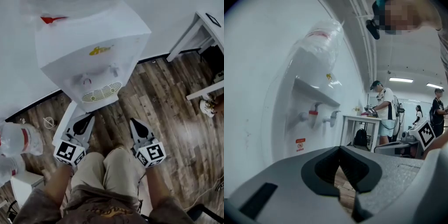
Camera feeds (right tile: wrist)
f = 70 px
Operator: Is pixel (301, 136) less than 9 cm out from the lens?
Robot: nope
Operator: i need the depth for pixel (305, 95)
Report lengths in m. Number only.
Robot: 0.198
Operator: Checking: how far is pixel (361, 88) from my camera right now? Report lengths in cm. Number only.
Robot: 255.6
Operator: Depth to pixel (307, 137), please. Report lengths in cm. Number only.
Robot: 21.6
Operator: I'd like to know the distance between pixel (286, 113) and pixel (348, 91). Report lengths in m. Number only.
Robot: 1.268
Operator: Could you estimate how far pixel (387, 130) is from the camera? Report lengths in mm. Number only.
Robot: 961
